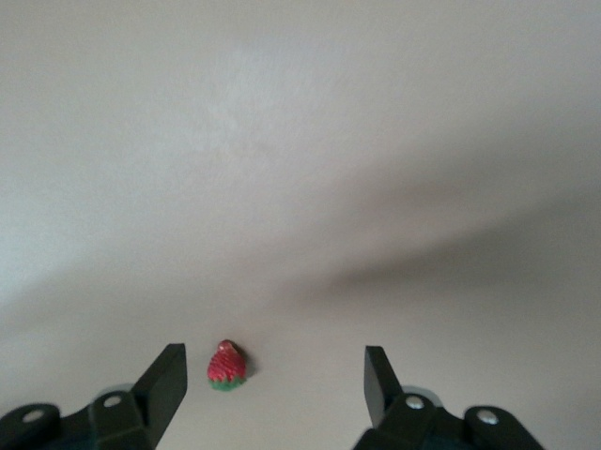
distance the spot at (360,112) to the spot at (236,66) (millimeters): 93
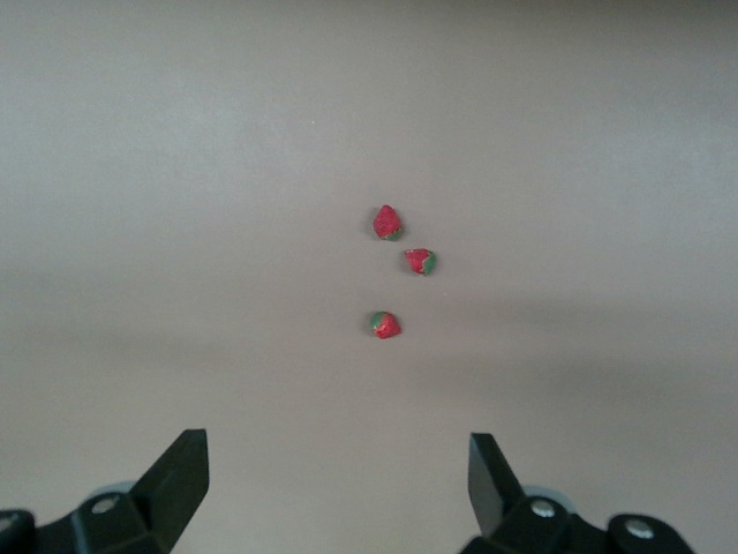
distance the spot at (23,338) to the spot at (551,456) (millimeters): 713
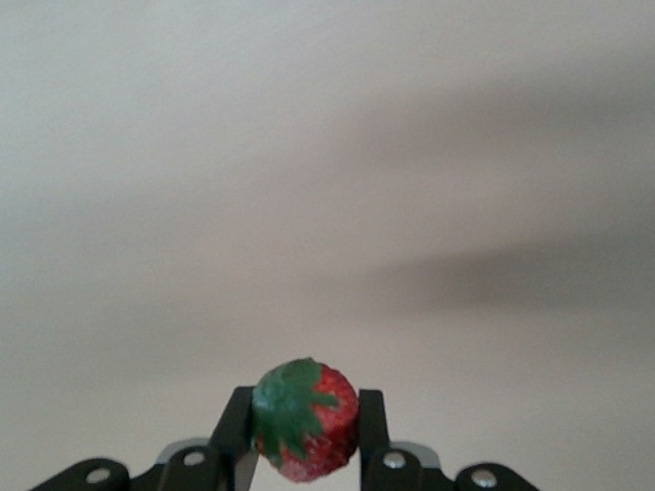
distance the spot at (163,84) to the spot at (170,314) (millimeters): 127
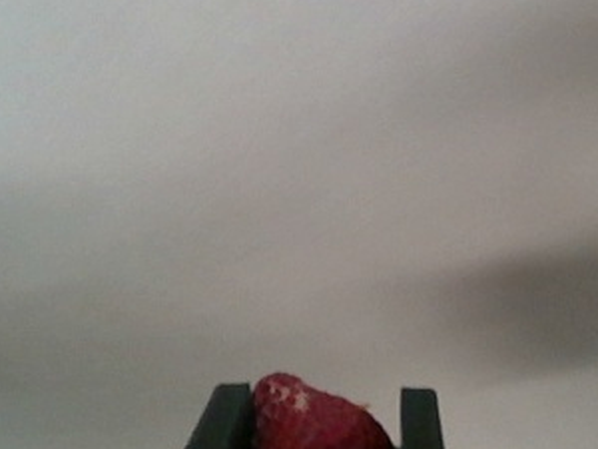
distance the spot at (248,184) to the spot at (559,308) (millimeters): 103
